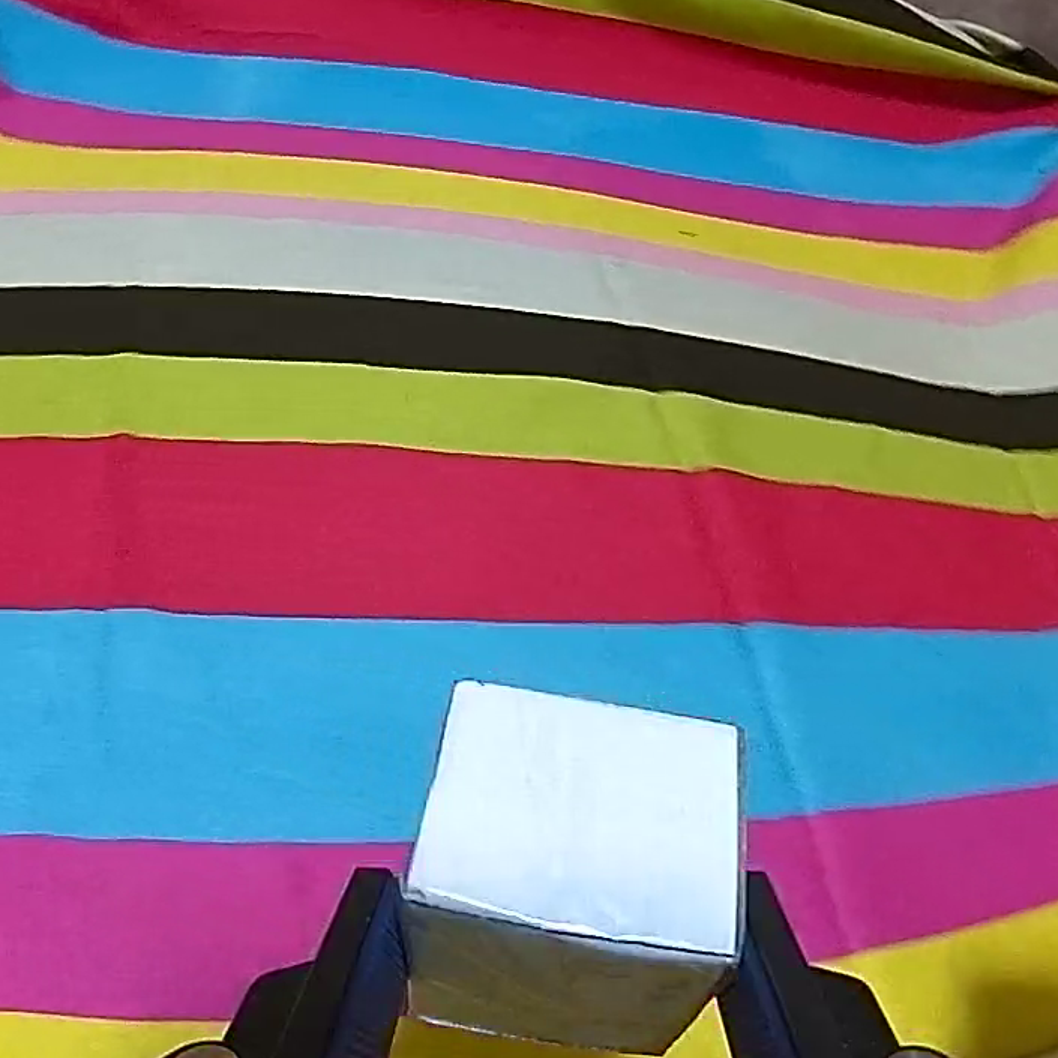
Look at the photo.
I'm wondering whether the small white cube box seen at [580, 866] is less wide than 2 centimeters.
no
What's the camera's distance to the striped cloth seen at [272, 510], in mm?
Close to 254 millimeters.
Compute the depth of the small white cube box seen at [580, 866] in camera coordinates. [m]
The camera is 0.105 meters from the small white cube box seen at [580, 866].
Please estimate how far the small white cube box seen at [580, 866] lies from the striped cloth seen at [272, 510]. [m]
Close to 0.183 meters.
